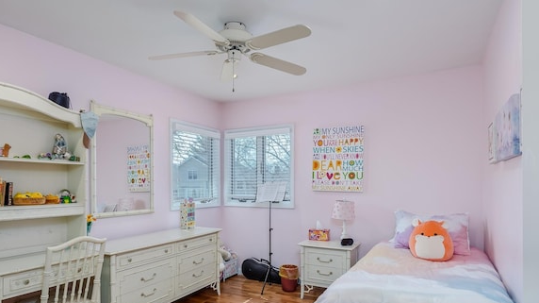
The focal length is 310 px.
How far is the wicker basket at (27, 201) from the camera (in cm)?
226.2
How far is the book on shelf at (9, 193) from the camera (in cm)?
220.9
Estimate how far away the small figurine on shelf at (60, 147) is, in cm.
256.4
